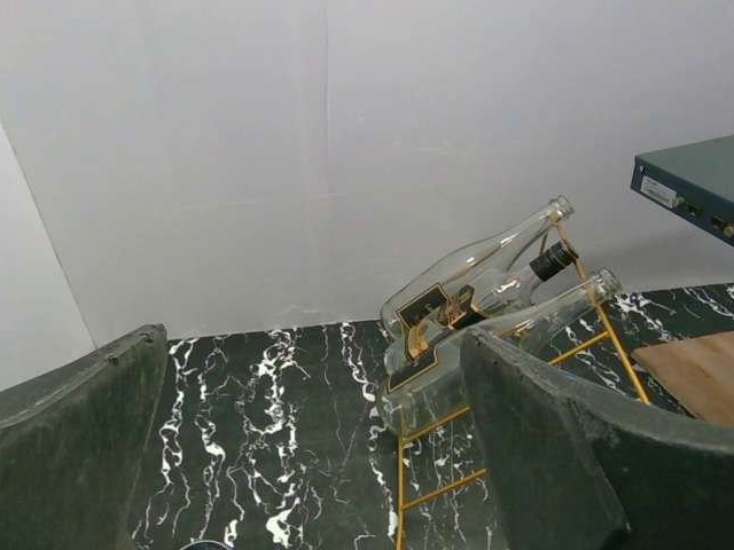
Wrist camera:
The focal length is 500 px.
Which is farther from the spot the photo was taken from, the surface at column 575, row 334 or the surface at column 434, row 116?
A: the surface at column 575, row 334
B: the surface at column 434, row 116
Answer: A
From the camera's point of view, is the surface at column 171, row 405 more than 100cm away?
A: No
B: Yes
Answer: A
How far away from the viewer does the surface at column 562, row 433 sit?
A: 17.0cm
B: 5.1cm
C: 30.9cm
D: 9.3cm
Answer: D
